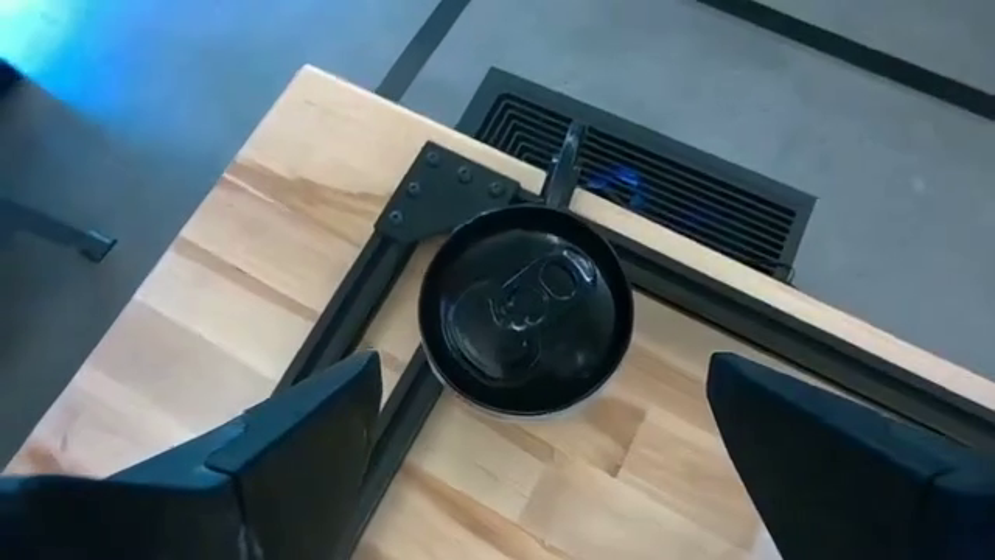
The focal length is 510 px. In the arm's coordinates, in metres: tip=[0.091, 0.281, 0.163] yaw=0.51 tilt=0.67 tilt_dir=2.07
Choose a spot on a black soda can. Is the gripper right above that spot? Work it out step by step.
Black soda can: at (526, 311)
Spot straight below the gripper: (543, 381)
Error right in the image ≈ -0.004 m
Error up in the image ≈ 0.017 m
Image right, in the arm's axes = (cos(yaw), sin(yaw)) = (cos(0.51), sin(0.51)) = (0.873, 0.488)
Image up, in the arm's axes = (-sin(yaw), cos(yaw)) = (-0.488, 0.873)
Move = error right * image right + error up * image up = -0.004 * (0.873, 0.488) + 0.017 * (-0.488, 0.873) = (-0.012, 0.013) m
New position = tip + move = (0.091, 0.281) + (-0.012, 0.013) = (0.079, 0.294) m
Distance to move = sqrt((-0.012)^2 + 0.013^2) = 0.018 m
Lined up (within 0.02 m)? 0.018 < 0.02, so yes
